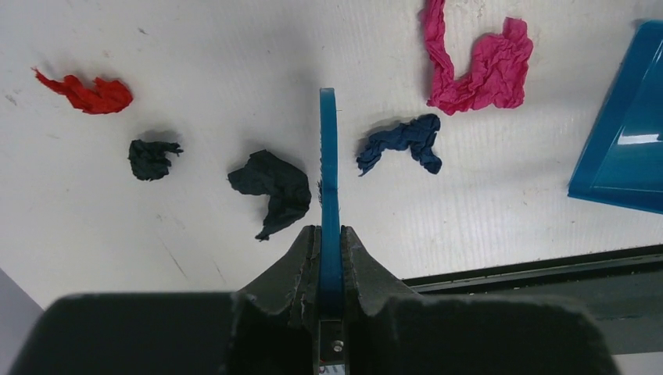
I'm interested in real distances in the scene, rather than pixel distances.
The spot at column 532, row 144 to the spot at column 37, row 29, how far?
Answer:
0.367 metres
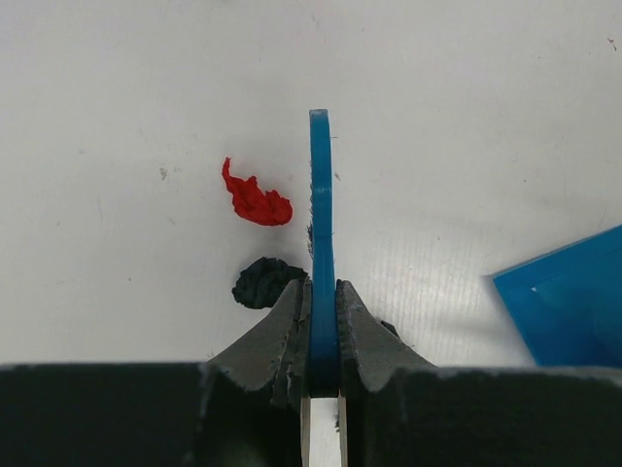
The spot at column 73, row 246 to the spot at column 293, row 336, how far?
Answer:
0.291 metres
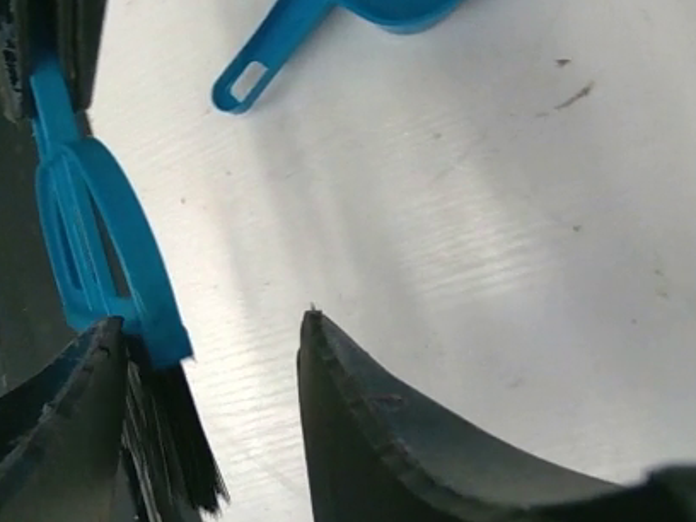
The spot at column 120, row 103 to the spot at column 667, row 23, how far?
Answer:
0.263 metres
